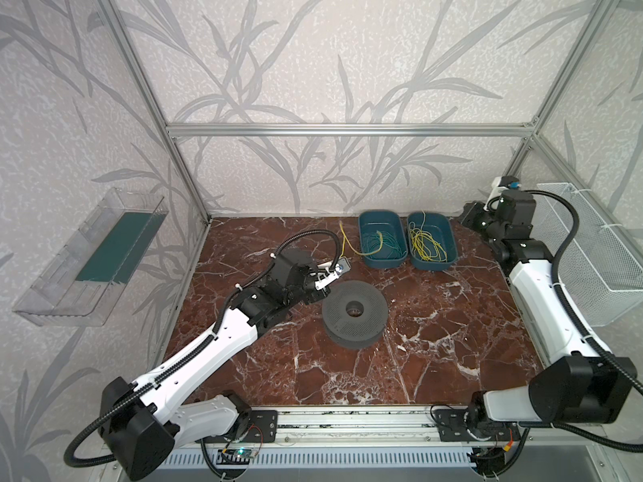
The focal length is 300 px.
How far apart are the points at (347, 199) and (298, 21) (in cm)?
62.9
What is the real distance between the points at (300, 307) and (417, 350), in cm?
38.5
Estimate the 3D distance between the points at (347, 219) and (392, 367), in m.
0.61
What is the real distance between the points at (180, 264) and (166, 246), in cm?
11.1
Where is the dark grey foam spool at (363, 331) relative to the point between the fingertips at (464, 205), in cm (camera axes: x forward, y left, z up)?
4.9, 26.9, -35.8
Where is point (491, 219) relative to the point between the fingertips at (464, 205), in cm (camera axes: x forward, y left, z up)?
-13.9, 0.1, -5.0
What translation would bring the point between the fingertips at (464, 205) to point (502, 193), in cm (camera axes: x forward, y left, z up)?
-19.9, 1.1, 0.1
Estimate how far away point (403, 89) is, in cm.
89.4
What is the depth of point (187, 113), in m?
0.94
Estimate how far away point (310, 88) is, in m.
0.89
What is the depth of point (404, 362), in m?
0.86
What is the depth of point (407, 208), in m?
1.27
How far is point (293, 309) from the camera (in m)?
0.97
